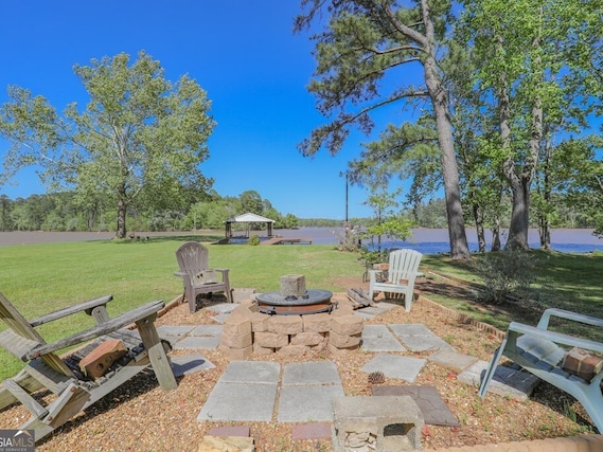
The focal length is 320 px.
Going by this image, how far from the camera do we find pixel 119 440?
2034mm

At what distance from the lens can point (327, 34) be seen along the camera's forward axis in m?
11.9

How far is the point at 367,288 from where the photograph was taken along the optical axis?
22.0 ft

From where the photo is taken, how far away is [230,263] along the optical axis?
38.2ft

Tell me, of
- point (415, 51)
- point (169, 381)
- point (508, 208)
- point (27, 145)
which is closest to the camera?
point (169, 381)

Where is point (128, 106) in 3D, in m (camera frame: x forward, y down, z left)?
(22.57, -8.39, 12.10)

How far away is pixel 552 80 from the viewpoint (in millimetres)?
11305

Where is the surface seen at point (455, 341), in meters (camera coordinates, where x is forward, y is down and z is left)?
(3.63, 1.33, -1.77)

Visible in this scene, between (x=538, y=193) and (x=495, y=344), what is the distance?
14693 millimetres

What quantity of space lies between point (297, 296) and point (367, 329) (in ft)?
3.45

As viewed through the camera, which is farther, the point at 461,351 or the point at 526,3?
the point at 526,3

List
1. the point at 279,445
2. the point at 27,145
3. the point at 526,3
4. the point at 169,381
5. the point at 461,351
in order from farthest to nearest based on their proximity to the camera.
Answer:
the point at 27,145, the point at 526,3, the point at 461,351, the point at 169,381, the point at 279,445

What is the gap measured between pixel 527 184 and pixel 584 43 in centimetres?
482

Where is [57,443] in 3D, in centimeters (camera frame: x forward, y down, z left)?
(202, 136, 153)

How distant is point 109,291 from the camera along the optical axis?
672cm

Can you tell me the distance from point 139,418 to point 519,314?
5.07 meters

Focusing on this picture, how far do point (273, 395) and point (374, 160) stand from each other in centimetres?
1159

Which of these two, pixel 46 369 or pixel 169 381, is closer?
pixel 46 369

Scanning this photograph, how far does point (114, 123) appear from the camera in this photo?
22.5m

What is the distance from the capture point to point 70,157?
73.6 ft

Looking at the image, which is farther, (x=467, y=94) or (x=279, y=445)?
(x=467, y=94)

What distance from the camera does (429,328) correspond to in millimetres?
4137

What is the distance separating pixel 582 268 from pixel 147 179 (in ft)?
76.7
